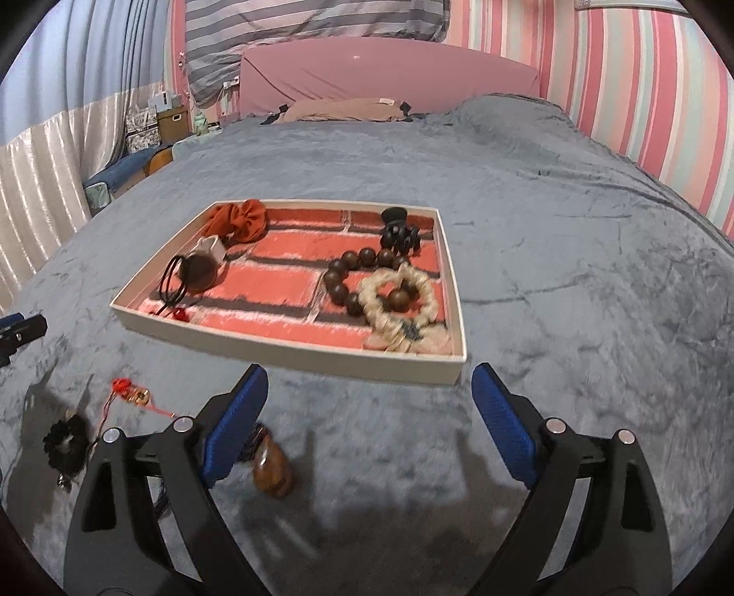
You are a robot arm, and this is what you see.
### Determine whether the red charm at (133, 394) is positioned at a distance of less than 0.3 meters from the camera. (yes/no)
Yes.

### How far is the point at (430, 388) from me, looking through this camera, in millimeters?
196 millimeters.

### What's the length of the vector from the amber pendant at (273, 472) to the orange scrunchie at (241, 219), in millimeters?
293 millimeters.

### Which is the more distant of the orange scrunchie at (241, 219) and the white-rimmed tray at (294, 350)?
The orange scrunchie.

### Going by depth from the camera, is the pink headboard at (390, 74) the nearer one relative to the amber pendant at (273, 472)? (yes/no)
No.

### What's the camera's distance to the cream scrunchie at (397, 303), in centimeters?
24.7 centimeters.

